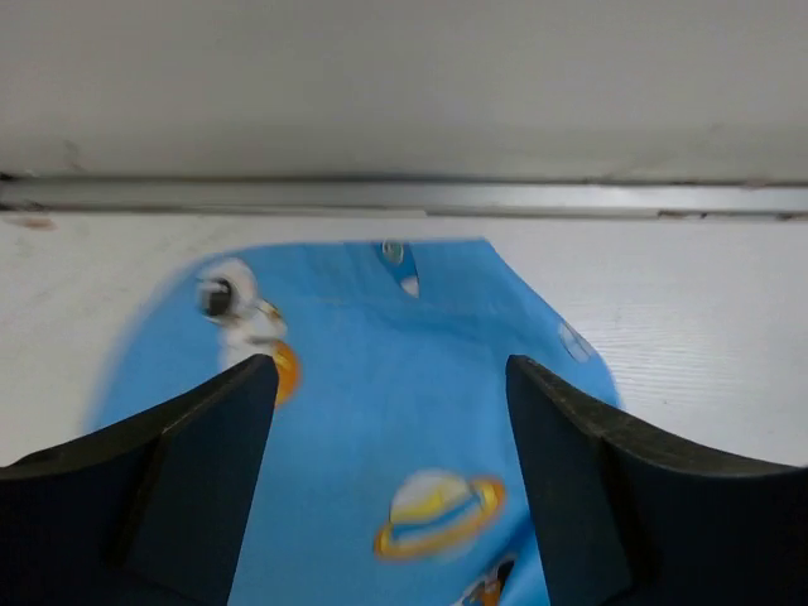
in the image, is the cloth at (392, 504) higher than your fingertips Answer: No.
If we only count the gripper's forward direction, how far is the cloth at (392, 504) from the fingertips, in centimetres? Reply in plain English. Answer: Around 3.7 centimeters forward.
